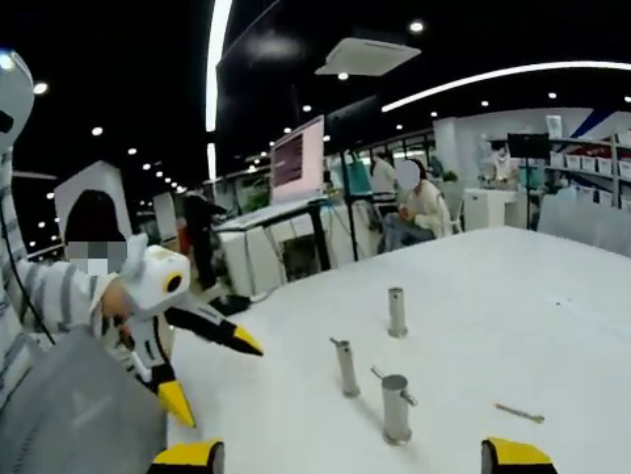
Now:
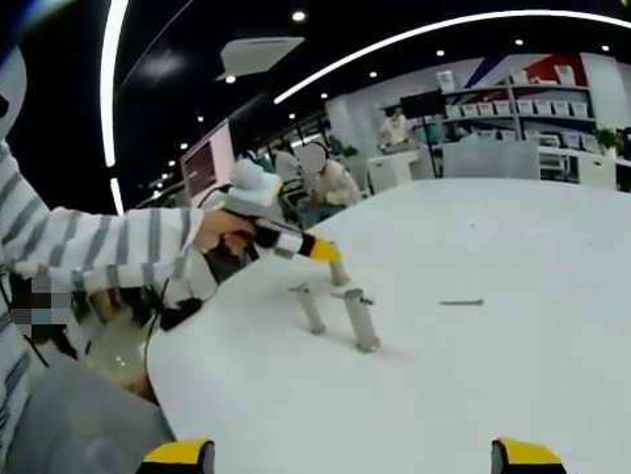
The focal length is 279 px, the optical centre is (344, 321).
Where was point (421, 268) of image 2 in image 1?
[489, 347]
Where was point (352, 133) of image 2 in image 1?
[455, 158]
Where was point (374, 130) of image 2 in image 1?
[477, 161]
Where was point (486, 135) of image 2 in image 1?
[583, 192]
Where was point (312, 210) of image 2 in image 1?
[399, 227]
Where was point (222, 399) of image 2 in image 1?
[226, 431]
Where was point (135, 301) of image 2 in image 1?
[203, 264]
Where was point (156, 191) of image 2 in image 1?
[252, 166]
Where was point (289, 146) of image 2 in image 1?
[391, 156]
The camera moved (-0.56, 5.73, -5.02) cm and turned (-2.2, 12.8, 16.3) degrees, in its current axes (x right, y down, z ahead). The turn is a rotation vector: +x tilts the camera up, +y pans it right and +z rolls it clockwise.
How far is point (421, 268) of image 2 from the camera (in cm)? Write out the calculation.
In image 1: (489, 347)
Lens distortion: too large to triangulate
Estimated depth ≈ 40.2 cm
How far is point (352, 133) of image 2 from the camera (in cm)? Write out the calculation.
In image 1: (455, 158)
Lens distortion: too large to triangulate
Estimated depth ≈ 485.4 cm
